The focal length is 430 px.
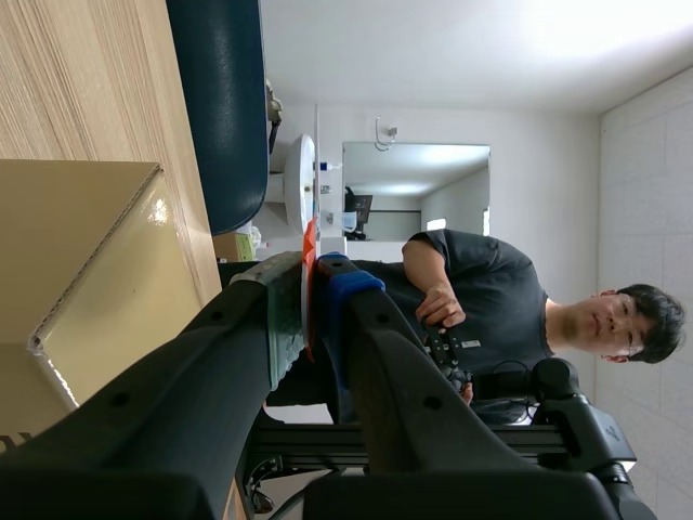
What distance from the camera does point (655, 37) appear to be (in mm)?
1769

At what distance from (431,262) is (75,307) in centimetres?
101.3

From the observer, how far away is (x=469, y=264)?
1.128 meters

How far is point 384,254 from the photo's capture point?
293.5 cm

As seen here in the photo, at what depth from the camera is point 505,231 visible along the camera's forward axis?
272.4cm

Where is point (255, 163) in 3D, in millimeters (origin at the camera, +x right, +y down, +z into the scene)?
(-141, -135, 608)

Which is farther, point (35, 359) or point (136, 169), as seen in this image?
point (136, 169)

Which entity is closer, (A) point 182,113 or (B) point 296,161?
(A) point 182,113

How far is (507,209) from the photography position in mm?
2719

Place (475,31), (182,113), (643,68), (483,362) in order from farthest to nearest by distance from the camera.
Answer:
(643,68), (475,31), (483,362), (182,113)

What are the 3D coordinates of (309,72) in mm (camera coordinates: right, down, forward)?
(-237, -995, 2268)

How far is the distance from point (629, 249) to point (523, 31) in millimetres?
1420

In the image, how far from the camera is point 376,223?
10.254ft

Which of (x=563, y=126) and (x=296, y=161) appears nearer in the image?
(x=296, y=161)

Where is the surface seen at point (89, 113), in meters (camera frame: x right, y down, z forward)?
(-0.188, -0.103, 0.298)

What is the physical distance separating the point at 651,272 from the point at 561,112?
3.654ft

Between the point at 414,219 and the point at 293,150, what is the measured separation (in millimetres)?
1117

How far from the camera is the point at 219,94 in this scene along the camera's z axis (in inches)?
20.79

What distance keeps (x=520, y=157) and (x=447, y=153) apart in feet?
1.502

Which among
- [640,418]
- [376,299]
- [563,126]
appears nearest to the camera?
[376,299]

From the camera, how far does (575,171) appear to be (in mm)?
2688

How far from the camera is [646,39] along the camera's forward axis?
179.2 cm

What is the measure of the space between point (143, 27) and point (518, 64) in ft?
6.907
